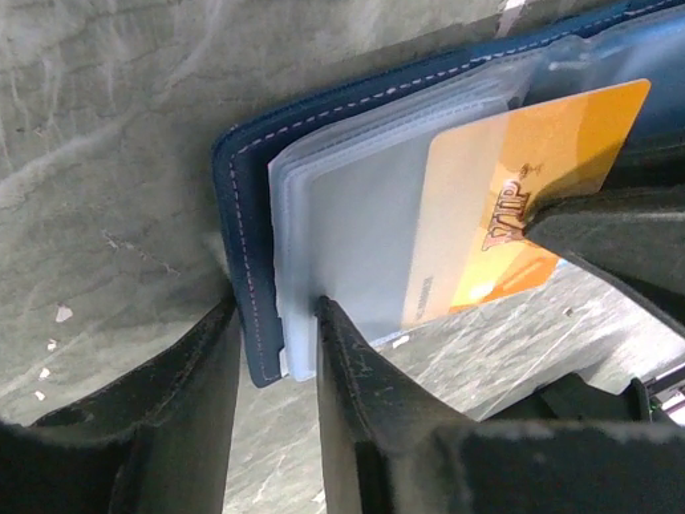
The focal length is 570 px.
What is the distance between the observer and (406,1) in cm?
10.7

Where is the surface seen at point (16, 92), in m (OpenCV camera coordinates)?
(-0.049, -0.025, 0.082)

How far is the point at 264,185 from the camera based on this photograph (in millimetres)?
118

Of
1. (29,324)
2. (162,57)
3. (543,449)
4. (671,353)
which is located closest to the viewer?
(543,449)

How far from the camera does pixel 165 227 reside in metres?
0.12

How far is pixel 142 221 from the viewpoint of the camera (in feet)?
0.37

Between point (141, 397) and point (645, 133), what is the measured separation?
0.15 metres

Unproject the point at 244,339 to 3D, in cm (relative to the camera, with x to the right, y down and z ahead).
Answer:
(-2.7, 2.3, 15.7)

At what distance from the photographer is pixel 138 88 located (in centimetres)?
9.2

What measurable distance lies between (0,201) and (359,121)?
0.221ft

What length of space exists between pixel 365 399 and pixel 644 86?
0.351 feet

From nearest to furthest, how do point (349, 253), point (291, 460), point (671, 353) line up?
point (349, 253) → point (291, 460) → point (671, 353)

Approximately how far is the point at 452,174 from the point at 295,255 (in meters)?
0.04

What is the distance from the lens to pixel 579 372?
0.40 meters

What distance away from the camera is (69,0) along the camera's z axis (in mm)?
77

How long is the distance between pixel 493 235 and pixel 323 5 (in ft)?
0.29

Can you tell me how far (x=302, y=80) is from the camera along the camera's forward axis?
108 mm

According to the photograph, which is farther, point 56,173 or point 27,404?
point 27,404

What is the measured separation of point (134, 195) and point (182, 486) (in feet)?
0.18

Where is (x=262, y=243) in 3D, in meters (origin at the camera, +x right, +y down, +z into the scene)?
(-0.019, -0.003, 0.130)

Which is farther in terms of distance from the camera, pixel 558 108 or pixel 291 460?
pixel 291 460

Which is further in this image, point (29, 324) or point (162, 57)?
point (29, 324)

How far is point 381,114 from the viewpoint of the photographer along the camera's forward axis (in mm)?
115
